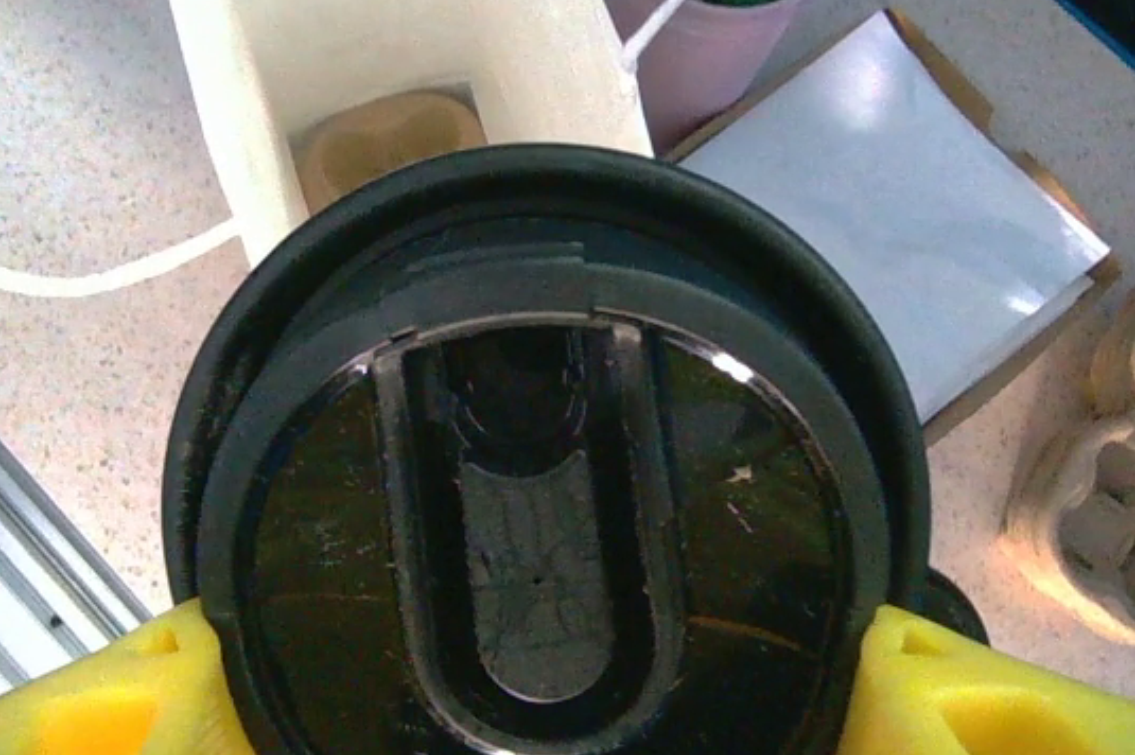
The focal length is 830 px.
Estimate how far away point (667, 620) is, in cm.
8.1
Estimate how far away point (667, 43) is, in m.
0.41
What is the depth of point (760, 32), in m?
0.40
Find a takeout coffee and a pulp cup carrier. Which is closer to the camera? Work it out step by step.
Takeout coffee: at (544, 510), depth ≈ 8.2 cm
Pulp cup carrier: at (1127, 467), depth ≈ 44.9 cm
Depths: 8.2 < 44.9
Answer: takeout coffee
